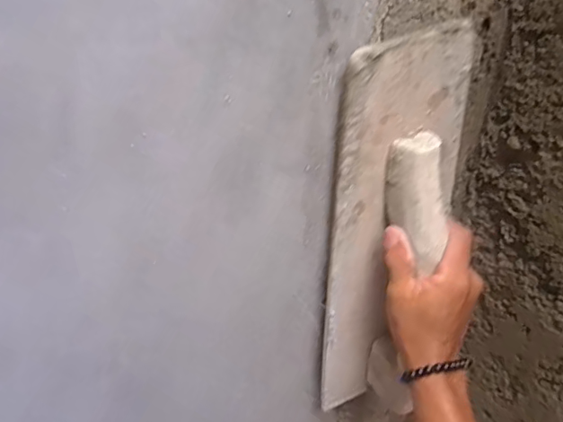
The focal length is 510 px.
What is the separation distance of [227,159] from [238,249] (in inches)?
3.35

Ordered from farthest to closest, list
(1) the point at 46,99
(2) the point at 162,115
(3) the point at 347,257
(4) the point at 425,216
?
(3) the point at 347,257 > (4) the point at 425,216 > (2) the point at 162,115 > (1) the point at 46,99

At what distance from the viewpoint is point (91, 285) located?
375mm

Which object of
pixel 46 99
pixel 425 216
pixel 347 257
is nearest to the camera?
pixel 46 99

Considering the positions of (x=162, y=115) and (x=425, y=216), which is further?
(x=425, y=216)

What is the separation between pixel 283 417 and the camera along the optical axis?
2.043ft

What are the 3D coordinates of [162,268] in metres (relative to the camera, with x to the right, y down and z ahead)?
(-0.092, 0.045, 0.394)

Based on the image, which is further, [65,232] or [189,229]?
[189,229]

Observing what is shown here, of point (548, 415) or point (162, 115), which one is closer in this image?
point (162, 115)

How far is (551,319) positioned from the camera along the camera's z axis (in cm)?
48.3

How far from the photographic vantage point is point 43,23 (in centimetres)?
26.6

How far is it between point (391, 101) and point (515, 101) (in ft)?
0.40

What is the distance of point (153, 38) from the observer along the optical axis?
29.3 cm

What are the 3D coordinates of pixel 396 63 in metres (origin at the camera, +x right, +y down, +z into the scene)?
(0.082, -0.106, 0.363)

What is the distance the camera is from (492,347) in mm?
565

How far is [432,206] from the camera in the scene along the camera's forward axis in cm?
41.3

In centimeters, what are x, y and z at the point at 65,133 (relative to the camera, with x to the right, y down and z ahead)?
(-12.9, -4.6, 30.0)

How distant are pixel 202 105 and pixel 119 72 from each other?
58mm

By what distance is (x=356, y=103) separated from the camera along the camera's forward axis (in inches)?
14.56

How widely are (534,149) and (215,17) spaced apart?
291 millimetres

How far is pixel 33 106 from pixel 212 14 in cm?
11.6

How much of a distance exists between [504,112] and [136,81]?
31.3cm

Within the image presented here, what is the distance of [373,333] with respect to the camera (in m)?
0.55
